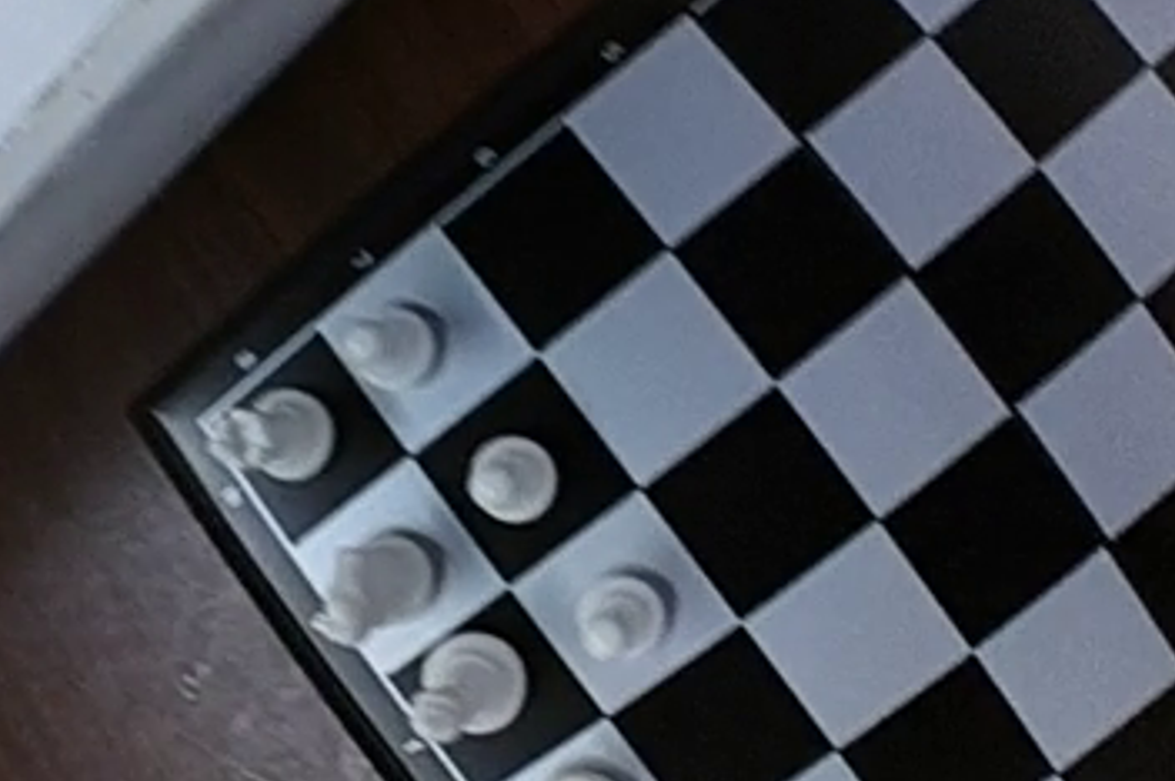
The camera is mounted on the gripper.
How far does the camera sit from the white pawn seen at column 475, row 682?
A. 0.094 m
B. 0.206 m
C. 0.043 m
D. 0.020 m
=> B.
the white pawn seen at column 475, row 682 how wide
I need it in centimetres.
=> 2.0 cm
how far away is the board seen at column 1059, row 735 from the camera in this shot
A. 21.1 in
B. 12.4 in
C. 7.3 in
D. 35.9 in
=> C.
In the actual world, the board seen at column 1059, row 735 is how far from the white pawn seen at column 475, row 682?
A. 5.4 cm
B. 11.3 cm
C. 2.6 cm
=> B.
